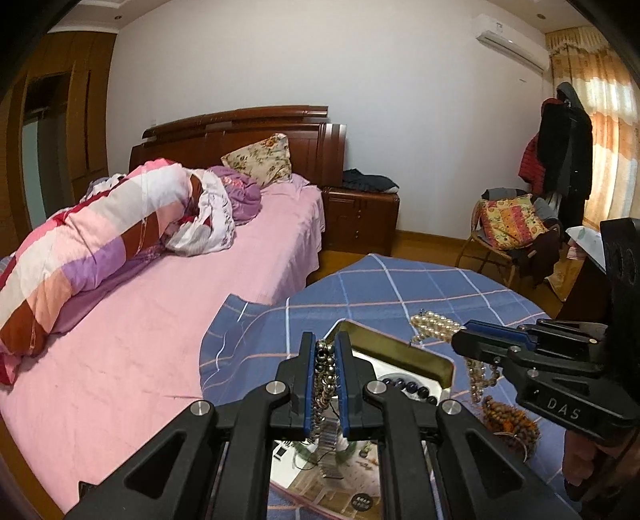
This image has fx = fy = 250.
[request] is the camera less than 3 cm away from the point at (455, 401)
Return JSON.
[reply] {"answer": false}
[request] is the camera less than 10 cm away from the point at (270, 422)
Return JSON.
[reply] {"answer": true}
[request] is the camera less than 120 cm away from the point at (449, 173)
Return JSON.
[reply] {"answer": false}
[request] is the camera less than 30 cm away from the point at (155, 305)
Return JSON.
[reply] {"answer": false}
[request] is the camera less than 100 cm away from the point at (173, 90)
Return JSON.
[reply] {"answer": false}
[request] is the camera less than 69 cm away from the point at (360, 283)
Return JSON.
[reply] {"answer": true}
